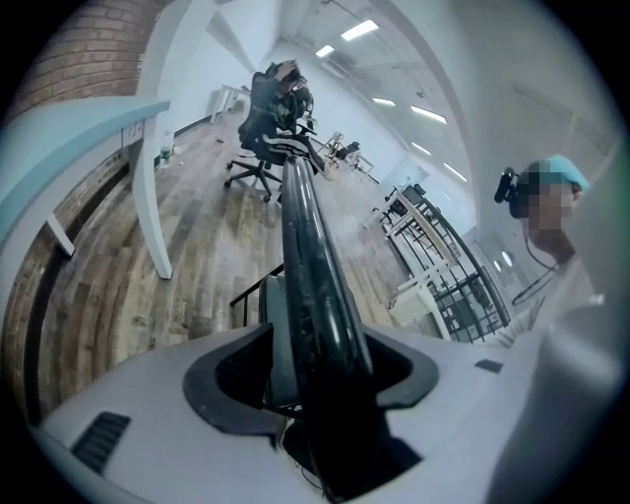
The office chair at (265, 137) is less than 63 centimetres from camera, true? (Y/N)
N

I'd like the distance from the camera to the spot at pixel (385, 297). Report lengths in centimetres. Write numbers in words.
One hundred fifty-six centimetres

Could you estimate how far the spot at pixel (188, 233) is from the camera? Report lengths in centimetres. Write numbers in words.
Seventy-nine centimetres

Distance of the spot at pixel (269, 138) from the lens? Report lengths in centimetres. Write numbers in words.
Ninety-eight centimetres

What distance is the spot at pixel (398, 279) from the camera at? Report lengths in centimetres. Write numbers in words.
Two hundred one centimetres

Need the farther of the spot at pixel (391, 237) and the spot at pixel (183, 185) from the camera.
The spot at pixel (391, 237)

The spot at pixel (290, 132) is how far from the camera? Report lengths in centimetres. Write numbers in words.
One hundred six centimetres

